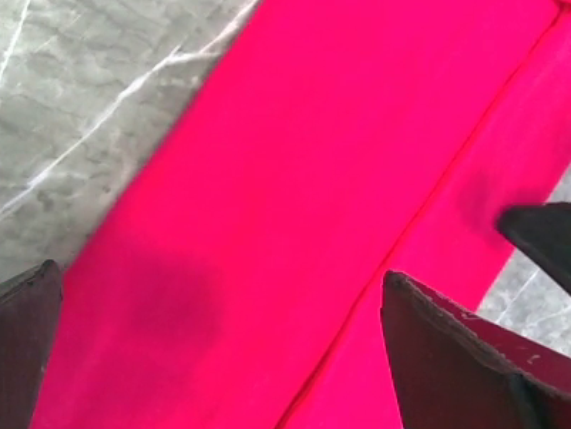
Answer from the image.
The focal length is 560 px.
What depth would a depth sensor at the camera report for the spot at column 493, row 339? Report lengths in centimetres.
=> 9.8
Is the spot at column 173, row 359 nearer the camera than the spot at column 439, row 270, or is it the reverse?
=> spot at column 173, row 359
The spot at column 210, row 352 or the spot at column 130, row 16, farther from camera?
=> spot at column 210, row 352
